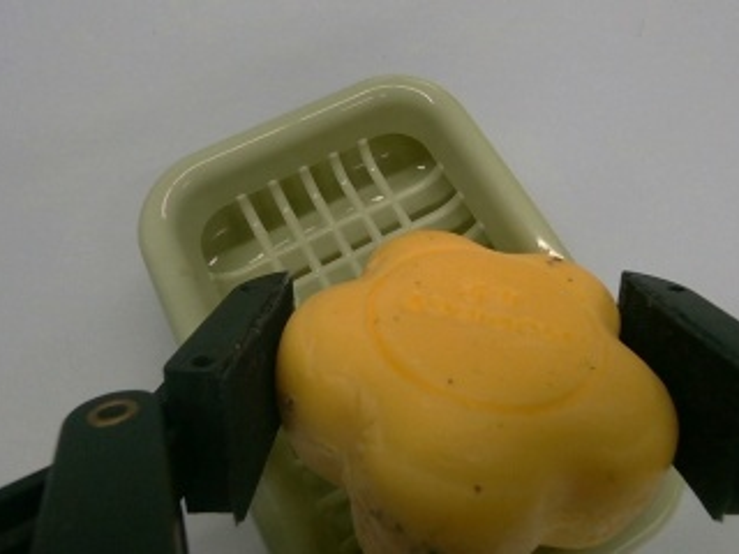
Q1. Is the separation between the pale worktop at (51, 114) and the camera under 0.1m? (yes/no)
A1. no

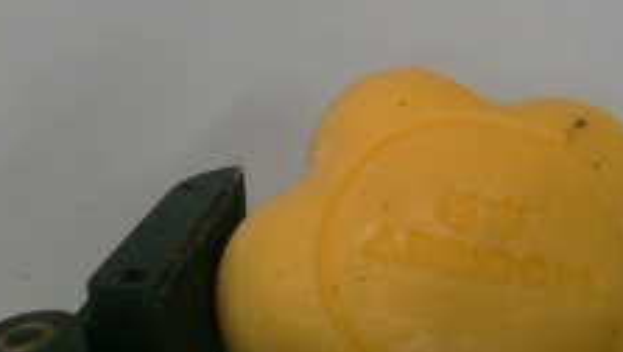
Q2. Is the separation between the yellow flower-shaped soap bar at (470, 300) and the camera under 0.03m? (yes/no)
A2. no

